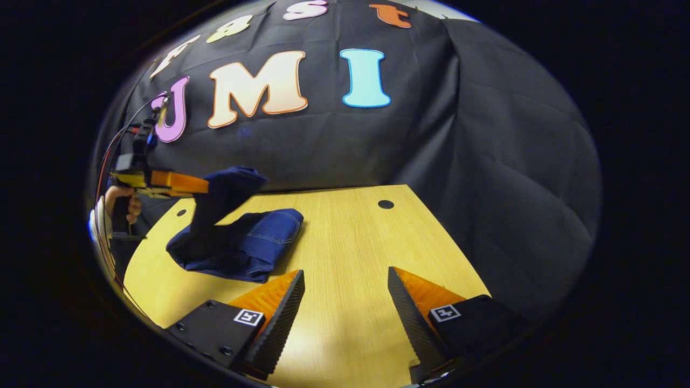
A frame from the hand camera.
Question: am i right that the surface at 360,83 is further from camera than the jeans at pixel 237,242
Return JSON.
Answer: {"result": true}

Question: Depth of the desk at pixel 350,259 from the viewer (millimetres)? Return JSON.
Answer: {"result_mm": 392}

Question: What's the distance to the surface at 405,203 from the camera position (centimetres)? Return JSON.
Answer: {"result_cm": 58.7}

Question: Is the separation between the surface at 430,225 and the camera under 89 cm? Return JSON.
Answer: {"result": true}

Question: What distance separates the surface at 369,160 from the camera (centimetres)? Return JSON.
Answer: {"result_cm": 62.5}

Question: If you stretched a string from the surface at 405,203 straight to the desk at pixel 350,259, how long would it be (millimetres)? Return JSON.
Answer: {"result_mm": 311}

